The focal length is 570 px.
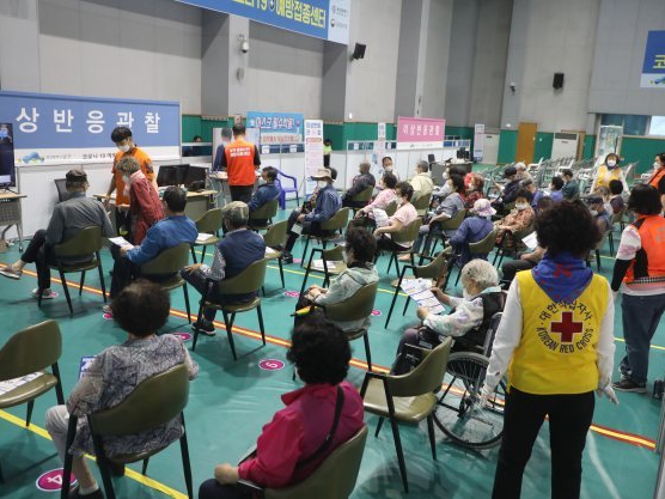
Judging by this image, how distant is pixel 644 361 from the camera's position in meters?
3.94

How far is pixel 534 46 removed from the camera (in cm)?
2032

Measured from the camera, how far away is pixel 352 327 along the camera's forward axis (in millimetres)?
3783

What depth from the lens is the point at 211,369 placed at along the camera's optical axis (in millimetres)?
4082

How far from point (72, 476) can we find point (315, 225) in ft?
13.8

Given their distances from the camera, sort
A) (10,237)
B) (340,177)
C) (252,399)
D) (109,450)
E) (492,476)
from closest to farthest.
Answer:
(109,450), (492,476), (252,399), (10,237), (340,177)

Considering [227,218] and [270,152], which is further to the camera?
[270,152]

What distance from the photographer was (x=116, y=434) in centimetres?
225

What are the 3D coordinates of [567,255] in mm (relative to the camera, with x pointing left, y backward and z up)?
(-874, -2093, -22)

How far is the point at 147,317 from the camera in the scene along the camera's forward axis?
227 centimetres

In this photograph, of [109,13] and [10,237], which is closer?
[10,237]

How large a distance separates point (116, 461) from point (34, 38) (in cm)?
794

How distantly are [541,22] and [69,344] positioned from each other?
2027cm

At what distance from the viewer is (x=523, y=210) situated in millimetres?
6553

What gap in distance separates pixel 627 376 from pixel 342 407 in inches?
120

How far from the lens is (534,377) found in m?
2.14

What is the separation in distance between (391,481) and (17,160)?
6107 mm

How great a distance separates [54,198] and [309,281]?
11.8 ft

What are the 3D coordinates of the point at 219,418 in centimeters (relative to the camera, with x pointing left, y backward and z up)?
(68, -343, -102)

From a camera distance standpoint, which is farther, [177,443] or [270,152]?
[270,152]

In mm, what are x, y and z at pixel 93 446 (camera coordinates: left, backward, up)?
(955, -2286, -790)

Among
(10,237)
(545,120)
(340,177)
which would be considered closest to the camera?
(10,237)

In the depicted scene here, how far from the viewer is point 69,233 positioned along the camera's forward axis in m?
4.79
